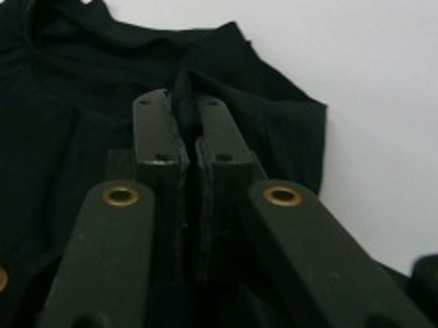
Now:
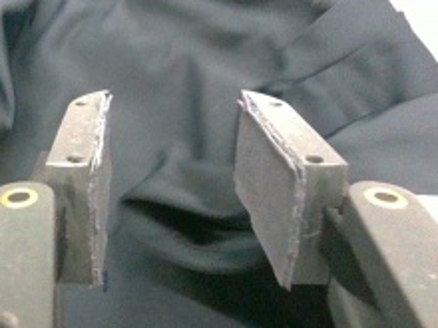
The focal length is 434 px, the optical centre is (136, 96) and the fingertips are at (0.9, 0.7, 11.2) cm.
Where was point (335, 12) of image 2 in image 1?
[197, 51]
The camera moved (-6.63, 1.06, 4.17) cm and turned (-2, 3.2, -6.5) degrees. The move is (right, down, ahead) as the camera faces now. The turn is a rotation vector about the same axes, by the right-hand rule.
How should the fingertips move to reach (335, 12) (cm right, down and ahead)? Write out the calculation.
Match in image 1: (197, 51)
Lens distortion: small
With the camera's turn undone = (197, 51) rotated by (2, -3.2, 6.5) degrees = (178, 42)
Parallax in x = 178 - 335 = -157 px
Pixels from centre = 178 - 136 = 42 px
Depth = (focal length * move right - pixels from centre * move ahead) / parallax = (434 * (-6.63) - 42 * 4.17) / (-157) = (-2877.42 - 175.14) / (-157) = -3052.56 / (-157) = 19.4 cm
Right of the camera = (x - centre x) * depth / focal length = (335 - 136) * 19.4 / 434 = 8.9 cm
Down from the camera = (y - centre y) * depth / focal length = (12 - 96) * 19.4 / 434 = -3.8 cm
Offset = (right, down, depth) - fingertips = (8.9, -3.8, 19.4) - (0.9, 0.7, 11.2) = (8.0, -4.5, 8.2) cm
Would the fingertips close on that exact spot? no
